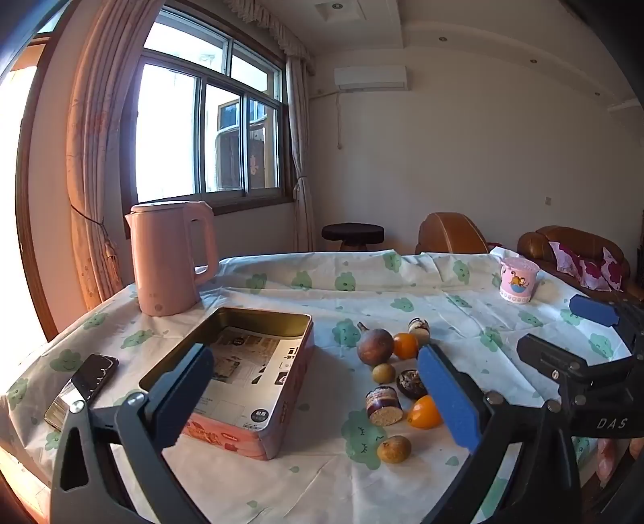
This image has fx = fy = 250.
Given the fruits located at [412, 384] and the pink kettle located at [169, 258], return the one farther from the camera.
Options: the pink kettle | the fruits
the pink kettle
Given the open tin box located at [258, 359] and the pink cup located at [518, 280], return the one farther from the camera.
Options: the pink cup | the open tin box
the pink cup
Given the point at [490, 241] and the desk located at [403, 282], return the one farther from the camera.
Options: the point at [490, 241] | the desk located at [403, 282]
the point at [490, 241]
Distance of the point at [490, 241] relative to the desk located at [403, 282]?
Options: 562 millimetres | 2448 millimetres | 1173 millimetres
2448 millimetres
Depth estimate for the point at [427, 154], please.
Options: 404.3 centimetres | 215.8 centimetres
215.8 centimetres
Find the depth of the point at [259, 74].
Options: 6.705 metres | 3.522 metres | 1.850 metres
1.850 metres
